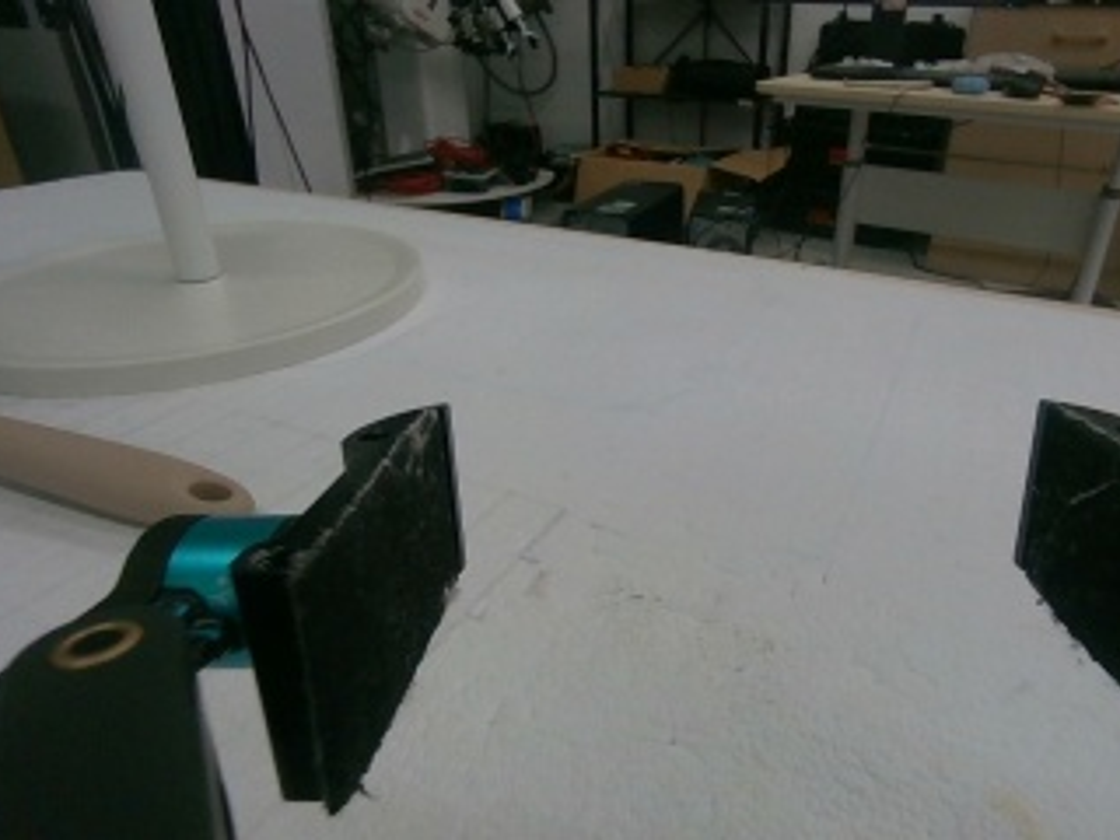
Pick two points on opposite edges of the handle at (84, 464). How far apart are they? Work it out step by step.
True span ≈ 1.9 cm
Edges: (75, 503), (91, 439)
Apparent span = √((91 − 75)² + (503 − 439)²) = 66 px
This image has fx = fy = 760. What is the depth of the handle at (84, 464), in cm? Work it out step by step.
Distance = focal length × true span / apparent span = 760 × 1.9 / 66 = 21.9 cm
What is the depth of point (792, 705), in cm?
16.4
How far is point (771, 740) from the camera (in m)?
0.15
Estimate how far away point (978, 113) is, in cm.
135.7
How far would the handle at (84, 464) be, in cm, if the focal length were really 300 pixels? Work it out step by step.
Distance = focal length × true span / apparent span = 300 × 1.9 / 66 = 8.6 cm
